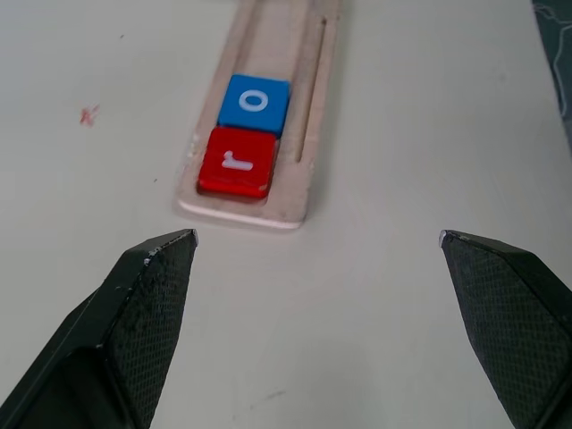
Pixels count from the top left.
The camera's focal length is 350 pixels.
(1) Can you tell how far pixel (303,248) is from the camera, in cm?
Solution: approx. 15.5 cm
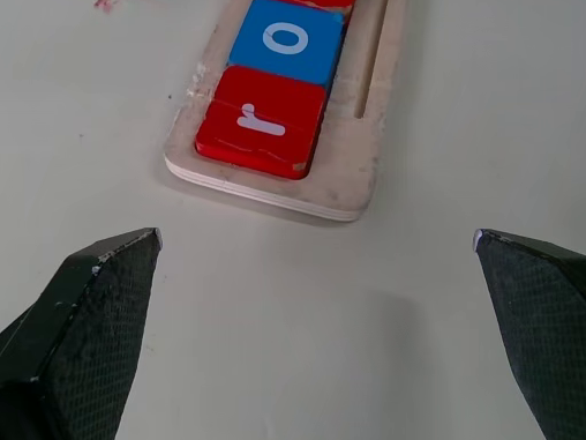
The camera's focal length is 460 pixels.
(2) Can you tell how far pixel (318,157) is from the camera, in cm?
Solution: approx. 12.7 cm
